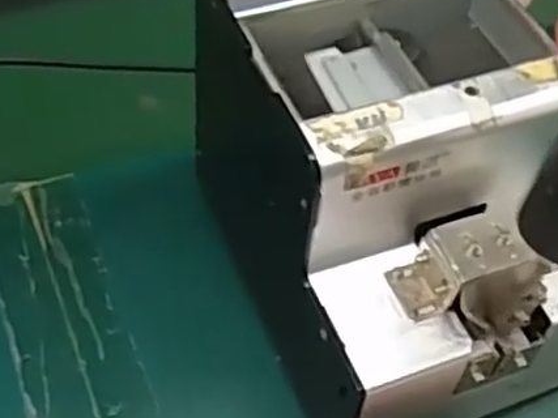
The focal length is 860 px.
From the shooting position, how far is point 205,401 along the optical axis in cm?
40.0

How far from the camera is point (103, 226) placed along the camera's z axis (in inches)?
18.07

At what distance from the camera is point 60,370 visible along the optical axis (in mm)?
404

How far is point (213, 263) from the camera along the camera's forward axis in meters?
0.449

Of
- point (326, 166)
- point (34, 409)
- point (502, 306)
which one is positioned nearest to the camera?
point (326, 166)

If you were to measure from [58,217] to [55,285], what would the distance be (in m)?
0.043

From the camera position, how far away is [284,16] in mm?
356

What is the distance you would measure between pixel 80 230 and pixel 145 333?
0.240 ft

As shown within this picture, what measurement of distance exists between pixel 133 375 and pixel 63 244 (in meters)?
0.086

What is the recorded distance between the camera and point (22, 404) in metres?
0.392

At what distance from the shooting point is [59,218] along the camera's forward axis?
0.459 m

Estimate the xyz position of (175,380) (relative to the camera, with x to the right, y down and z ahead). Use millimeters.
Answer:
(-48, 80, 405)

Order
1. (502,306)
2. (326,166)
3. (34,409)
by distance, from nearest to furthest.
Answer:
(326,166), (502,306), (34,409)

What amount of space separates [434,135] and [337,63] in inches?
2.48

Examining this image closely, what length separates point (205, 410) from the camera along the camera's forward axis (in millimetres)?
397

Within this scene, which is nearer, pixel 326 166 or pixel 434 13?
pixel 326 166

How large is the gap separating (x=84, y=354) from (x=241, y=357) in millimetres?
74

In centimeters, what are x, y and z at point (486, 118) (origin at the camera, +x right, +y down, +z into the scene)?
(7.7, -3.4, 31.9)

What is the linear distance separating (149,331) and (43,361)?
5.1cm

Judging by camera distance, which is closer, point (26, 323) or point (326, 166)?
point (326, 166)

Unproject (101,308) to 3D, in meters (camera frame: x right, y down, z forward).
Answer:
(-0.088, 0.049, 0.426)

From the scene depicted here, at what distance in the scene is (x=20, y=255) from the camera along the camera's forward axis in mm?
442

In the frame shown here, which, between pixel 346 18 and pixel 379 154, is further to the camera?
pixel 346 18
